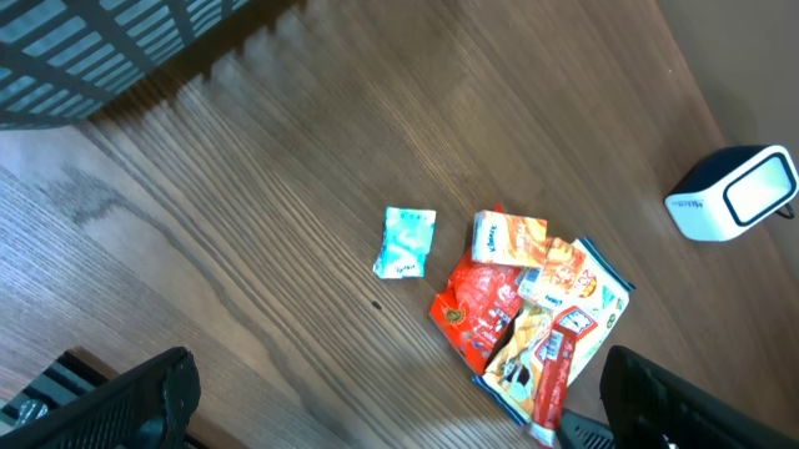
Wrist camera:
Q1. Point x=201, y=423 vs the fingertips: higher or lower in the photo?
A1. lower

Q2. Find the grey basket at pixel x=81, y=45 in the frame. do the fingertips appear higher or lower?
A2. lower

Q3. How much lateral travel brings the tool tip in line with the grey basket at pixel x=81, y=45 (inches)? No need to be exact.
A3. left 6 in

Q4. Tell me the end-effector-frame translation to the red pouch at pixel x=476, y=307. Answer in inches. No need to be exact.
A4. right 3 in / down 8 in / forward 11 in

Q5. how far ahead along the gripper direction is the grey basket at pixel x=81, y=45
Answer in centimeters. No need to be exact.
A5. 15 cm

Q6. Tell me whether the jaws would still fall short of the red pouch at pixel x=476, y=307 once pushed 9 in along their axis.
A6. yes

